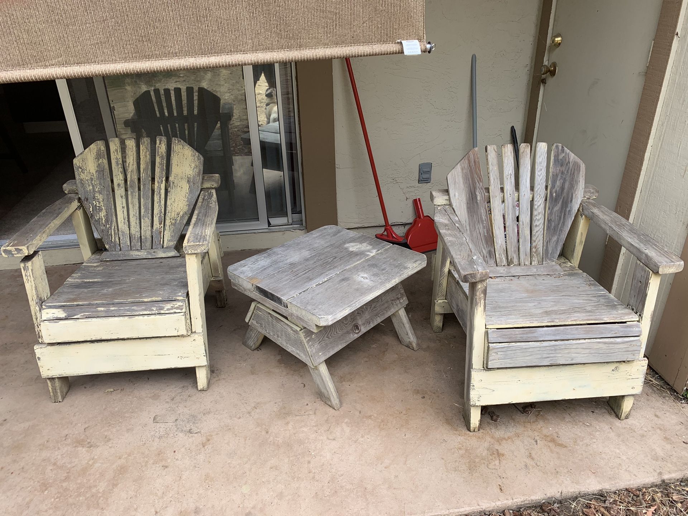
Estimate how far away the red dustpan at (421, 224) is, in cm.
311.1
